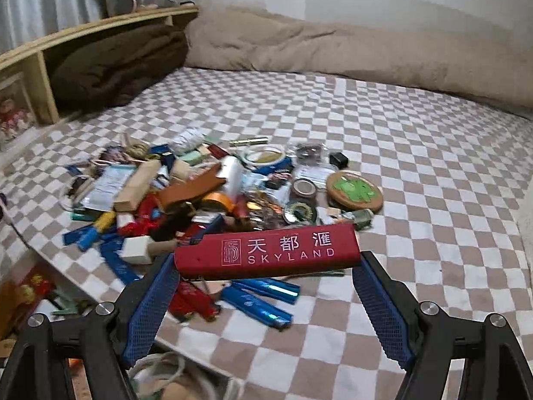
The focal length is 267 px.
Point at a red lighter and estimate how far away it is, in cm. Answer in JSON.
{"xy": [267, 252], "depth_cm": 10.7}
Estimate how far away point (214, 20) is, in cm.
107.0
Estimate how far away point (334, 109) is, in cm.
70.6
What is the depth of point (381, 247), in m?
0.32
